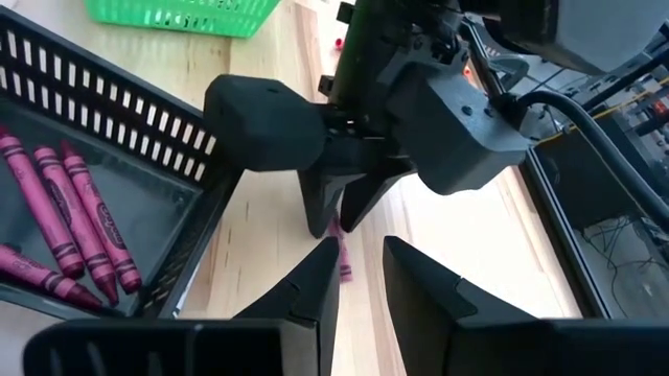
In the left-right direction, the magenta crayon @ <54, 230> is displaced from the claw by 15cm to the left.
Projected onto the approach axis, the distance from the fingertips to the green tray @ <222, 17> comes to 22cm.
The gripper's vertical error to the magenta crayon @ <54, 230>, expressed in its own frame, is 2cm down.
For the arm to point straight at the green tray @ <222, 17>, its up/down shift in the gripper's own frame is 9cm up.
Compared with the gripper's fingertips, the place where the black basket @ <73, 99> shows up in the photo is higher.
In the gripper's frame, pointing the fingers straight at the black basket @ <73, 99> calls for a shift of 15cm to the left and 4cm up.
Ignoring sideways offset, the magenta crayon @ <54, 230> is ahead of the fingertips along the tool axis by 5cm.
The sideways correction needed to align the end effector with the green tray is 10cm to the left.
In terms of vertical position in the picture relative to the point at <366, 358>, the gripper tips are further up.
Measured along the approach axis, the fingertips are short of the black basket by 9cm.
